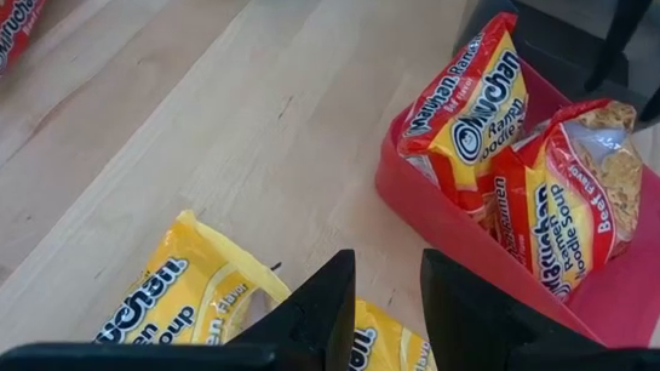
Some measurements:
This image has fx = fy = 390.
lateral and vertical TCP move to the red tray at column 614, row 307	right by 155mm and down by 93mm
lateral and vertical TCP move to the red Maruchan packet at column 465, row 114	right by 54mm and up by 23mm
the red tray approach depth from the jaw tips	109mm
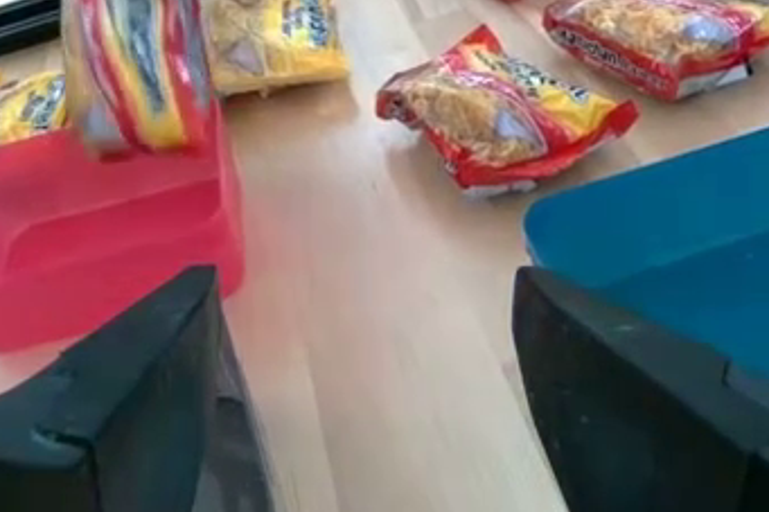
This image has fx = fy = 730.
the red Maruchan packet at column 510, row 125 approach depth from the jaw tips	299mm
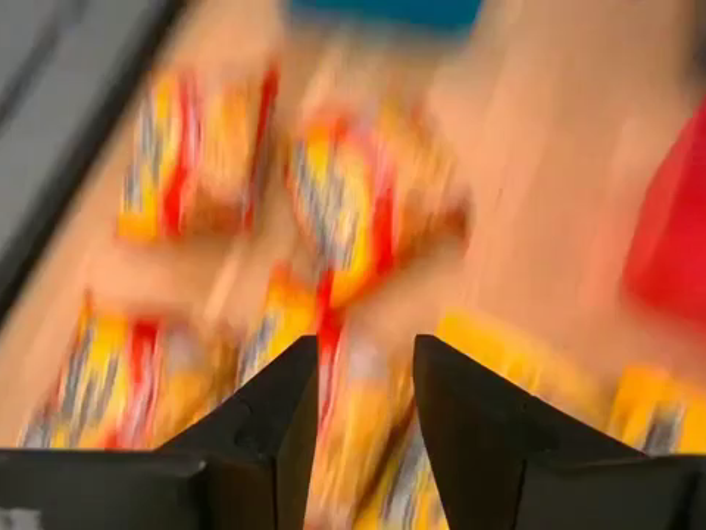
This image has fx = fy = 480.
the red Maruchan packet at column 203, row 119 approach depth from the jaw tips	247mm
